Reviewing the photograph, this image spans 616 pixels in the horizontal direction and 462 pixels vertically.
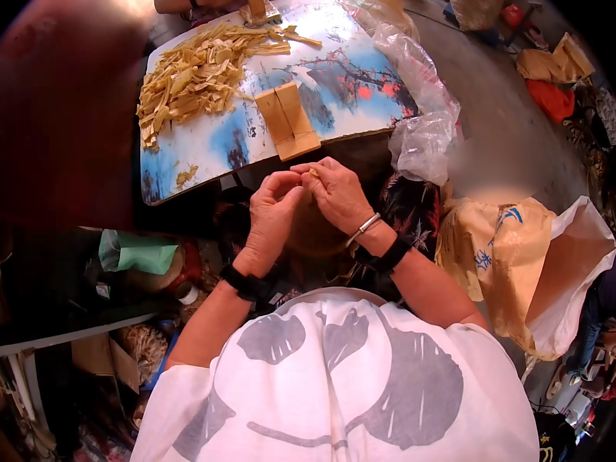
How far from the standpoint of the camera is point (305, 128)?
0.390m

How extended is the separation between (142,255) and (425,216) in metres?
0.754

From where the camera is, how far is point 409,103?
0.396 m

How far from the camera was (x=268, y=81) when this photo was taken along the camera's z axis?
41.8 cm

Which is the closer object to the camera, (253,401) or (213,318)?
(253,401)

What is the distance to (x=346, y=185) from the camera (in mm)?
314

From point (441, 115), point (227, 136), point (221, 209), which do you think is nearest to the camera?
point (441, 115)

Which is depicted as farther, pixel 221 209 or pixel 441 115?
pixel 221 209

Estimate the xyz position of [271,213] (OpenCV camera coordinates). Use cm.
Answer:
(-4.9, -2.3, 31.5)

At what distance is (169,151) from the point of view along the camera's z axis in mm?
418

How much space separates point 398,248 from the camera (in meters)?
0.300

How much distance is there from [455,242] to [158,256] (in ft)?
3.034

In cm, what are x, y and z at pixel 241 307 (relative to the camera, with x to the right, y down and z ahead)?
(-9.1, 10.4, 30.5)

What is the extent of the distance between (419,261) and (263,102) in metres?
0.348

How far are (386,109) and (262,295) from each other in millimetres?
401

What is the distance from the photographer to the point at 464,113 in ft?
2.645

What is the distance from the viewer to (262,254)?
30.9 cm

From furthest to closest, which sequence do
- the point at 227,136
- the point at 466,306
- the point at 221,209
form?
the point at 221,209 > the point at 227,136 > the point at 466,306

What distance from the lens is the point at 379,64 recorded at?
0.408 meters

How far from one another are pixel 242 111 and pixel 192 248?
2.037 ft

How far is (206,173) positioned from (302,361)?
36.1 centimetres

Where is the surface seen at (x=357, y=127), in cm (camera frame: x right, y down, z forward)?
(9.2, -18.9, 39.7)

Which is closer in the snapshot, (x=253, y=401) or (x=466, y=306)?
(x=253, y=401)
